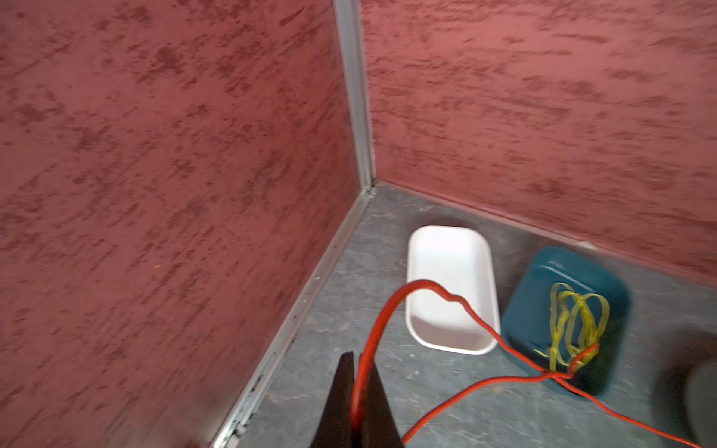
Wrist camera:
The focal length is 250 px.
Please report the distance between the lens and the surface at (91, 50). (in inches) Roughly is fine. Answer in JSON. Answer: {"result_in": 8}
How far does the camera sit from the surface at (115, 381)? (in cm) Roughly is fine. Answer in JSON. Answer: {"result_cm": 30}
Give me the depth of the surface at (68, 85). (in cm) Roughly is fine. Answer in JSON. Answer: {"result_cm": 20}
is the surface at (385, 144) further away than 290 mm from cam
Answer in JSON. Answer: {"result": true}
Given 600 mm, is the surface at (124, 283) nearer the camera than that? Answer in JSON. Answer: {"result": true}
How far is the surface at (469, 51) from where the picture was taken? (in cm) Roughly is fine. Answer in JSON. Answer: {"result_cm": 42}
